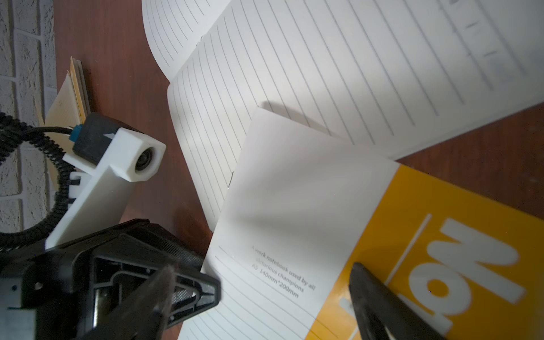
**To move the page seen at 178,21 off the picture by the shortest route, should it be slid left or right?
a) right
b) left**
b) left

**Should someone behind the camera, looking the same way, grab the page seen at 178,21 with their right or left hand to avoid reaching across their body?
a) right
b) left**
b) left

